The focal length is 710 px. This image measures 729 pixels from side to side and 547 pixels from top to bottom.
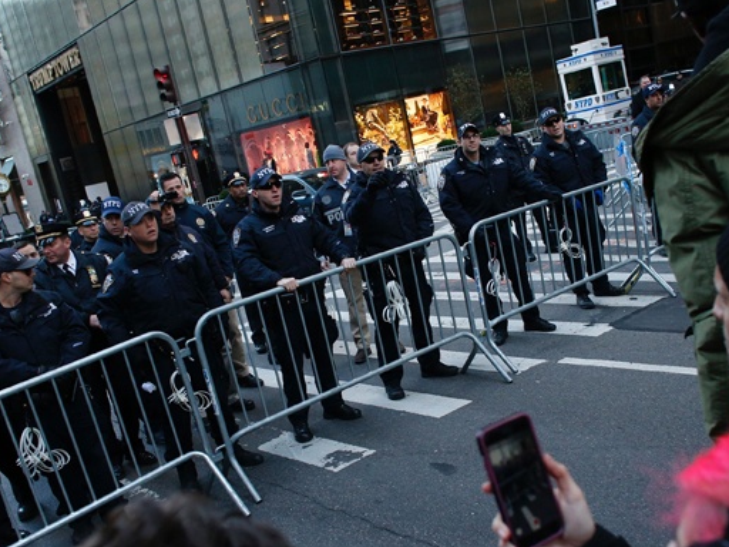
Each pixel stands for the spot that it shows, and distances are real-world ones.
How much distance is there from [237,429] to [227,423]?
0.23 m

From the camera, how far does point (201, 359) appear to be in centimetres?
522

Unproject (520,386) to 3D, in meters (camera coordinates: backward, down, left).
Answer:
(-5.92, 0.95, -1.31)

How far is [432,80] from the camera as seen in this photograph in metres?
26.5

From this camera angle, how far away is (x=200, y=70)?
1111 inches

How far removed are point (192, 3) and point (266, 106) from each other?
521 cm

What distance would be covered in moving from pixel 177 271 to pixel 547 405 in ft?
9.99

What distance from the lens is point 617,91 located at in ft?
81.4

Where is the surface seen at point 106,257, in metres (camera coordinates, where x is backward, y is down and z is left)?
(-7.51, -0.17, 2.68)

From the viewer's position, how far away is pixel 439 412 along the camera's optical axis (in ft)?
19.0

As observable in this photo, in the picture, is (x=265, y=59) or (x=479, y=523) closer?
(x=479, y=523)

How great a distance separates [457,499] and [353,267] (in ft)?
7.31

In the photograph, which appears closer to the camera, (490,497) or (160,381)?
(490,497)

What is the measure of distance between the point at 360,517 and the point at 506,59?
1055 inches

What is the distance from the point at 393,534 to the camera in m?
4.17

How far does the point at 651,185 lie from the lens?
2.22 metres

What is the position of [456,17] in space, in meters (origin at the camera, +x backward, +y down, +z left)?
(-26.90, -9.81, -3.53)

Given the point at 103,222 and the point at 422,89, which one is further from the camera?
the point at 422,89

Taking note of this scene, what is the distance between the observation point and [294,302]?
19.5 feet

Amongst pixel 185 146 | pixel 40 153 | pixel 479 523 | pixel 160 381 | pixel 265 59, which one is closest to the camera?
pixel 479 523

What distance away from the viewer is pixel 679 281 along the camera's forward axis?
2.09 meters

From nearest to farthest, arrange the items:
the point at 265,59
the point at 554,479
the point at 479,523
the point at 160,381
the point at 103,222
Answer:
the point at 554,479 < the point at 479,523 < the point at 160,381 < the point at 103,222 < the point at 265,59

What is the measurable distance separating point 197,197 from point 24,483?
18.9 meters
